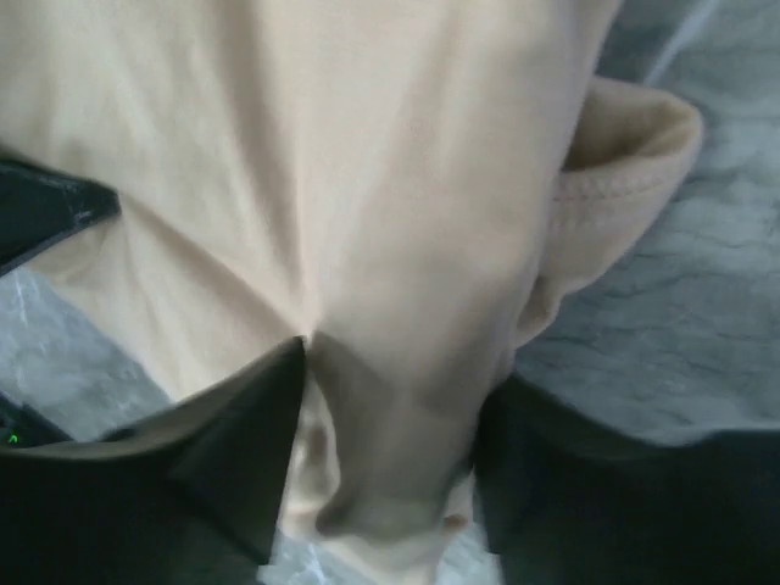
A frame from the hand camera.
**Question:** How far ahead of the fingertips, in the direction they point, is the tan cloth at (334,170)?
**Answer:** Close to 0.9 cm.

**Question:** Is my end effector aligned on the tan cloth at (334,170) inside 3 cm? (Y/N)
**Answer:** N.

